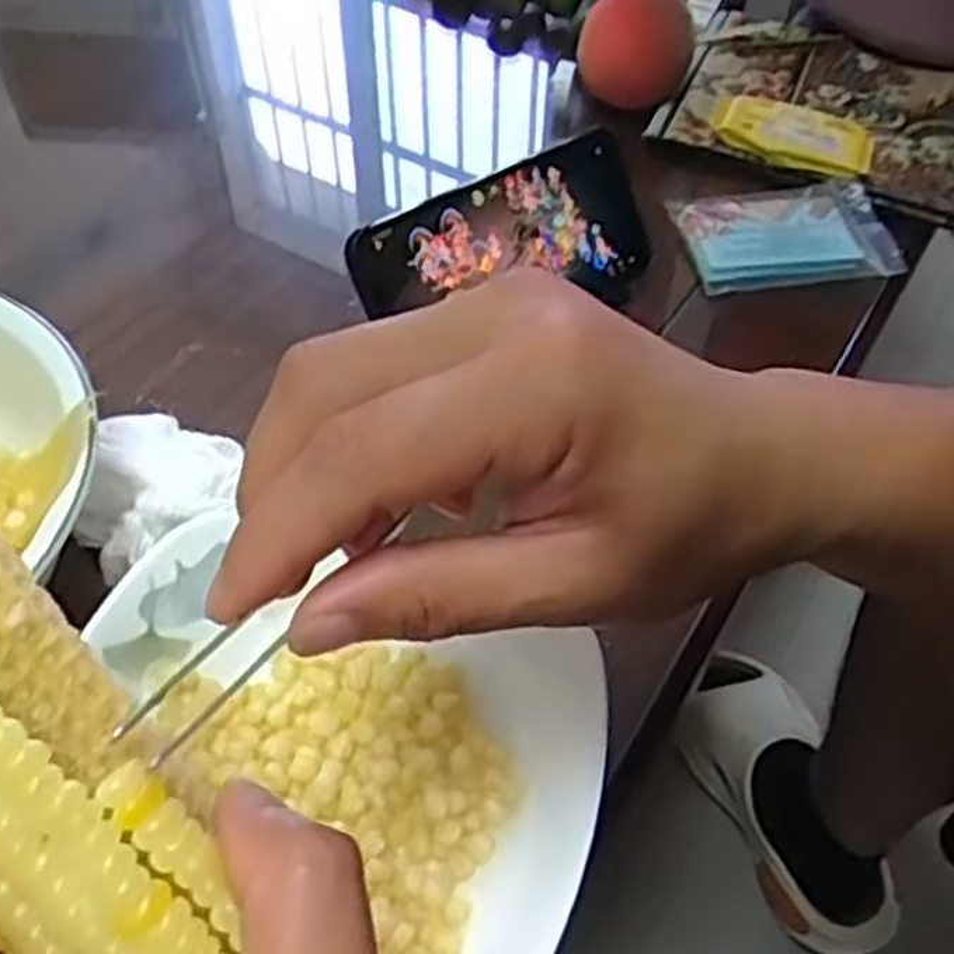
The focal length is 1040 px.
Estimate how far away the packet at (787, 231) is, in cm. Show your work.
Edge pixels: (687, 250), (885, 228)
Real size: about 11.4 cm
Size in the image = sqrt((885 - 687)^2 + (250 - 228)^2) = 199 px
Depth = focal length * real size / size in the image = 1040 * 11.4 / 199 = 59.6 cm
